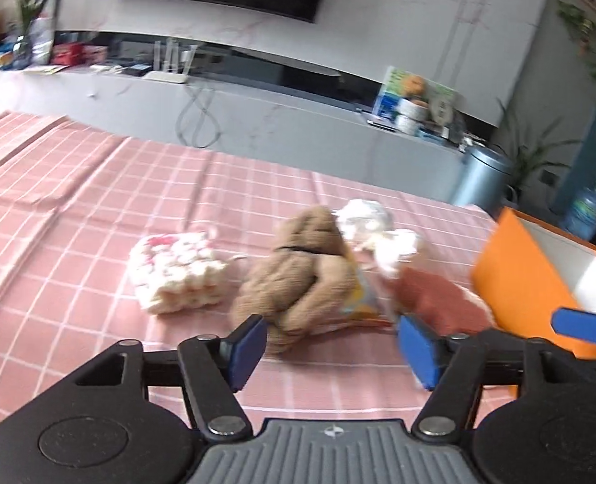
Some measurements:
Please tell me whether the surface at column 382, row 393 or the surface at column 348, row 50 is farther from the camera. The farther one is the surface at column 348, row 50.
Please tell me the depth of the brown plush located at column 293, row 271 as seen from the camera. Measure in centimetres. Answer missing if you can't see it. About 27 centimetres from the camera.
